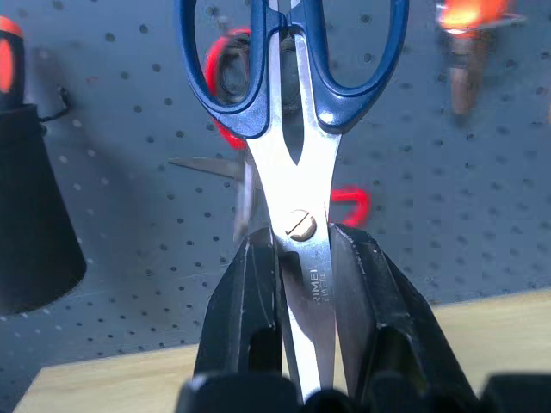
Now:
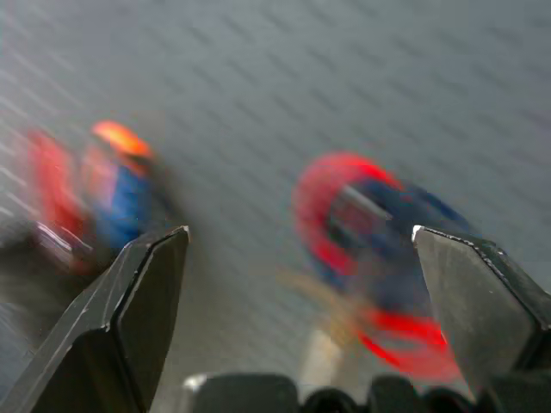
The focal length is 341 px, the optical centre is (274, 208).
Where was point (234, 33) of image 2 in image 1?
out of view
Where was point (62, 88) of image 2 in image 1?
out of view
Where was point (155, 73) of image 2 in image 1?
out of view
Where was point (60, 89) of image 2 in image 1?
out of view
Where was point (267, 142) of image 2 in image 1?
hidden
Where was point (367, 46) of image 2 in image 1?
out of view
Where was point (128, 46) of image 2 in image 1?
out of view
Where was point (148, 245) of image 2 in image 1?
on the gripper
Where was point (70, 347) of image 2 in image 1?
on the gripper
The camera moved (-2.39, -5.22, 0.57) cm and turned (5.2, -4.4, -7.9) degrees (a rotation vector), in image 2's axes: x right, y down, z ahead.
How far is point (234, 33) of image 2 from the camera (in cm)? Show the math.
Same point in image 1: out of view, so can't triangulate
Depth ≈ 21.9 cm
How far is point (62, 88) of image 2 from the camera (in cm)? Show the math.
Same point in image 1: out of view, so can't triangulate
Depth ≈ 25.4 cm
